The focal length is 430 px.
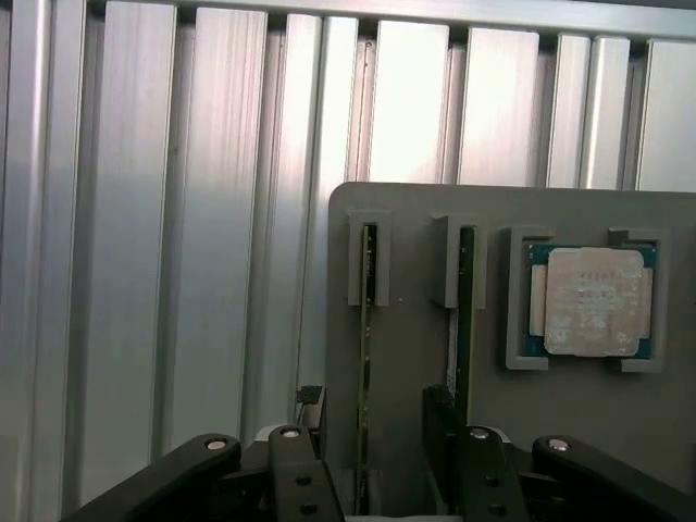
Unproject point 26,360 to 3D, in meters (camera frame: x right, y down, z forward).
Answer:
(-0.145, 0.043, 0.191)

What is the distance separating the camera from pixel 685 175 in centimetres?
18.8

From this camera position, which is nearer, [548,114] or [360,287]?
[360,287]

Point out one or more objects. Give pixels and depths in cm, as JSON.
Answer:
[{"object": "ram", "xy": [365, 359], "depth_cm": 17.5}, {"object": "square silver processor chip", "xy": [592, 301], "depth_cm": 16.8}, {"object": "grey holder", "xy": [412, 218], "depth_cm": 18.0}]

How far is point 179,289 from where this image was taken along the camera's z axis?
0.191m

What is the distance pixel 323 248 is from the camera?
189mm

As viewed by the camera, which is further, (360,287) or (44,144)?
(44,144)

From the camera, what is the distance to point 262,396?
19.2 cm

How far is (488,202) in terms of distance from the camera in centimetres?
18.0

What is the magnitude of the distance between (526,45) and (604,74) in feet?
0.120

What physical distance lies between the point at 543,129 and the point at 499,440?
0.145 metres

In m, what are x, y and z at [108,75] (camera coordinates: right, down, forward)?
(-0.106, -0.085, 0.188)

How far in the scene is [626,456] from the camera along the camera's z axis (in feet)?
0.600

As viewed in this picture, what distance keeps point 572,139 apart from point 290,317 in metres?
0.148

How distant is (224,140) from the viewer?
18.9cm

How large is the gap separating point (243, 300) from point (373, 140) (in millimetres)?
91

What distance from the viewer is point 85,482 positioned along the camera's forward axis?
0.632ft
